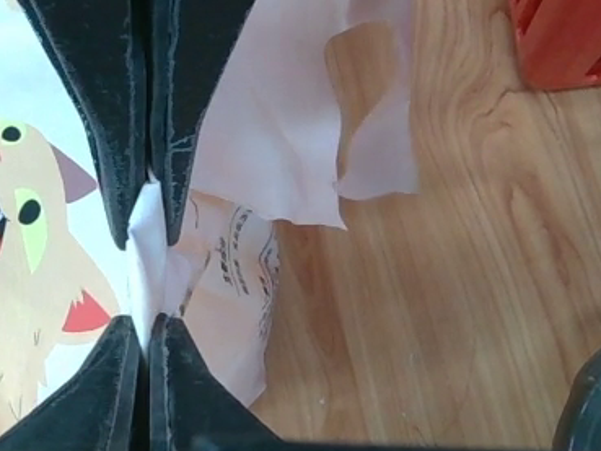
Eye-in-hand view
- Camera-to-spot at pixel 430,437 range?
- 11.7 inches
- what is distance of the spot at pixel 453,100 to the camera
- 13.3 inches
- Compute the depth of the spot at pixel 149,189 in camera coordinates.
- 5.2 inches
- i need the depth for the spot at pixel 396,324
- 12.2 inches
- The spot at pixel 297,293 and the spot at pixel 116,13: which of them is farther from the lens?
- the spot at pixel 297,293
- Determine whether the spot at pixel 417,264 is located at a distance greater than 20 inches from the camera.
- no
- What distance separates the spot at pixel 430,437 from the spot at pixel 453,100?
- 5.8 inches
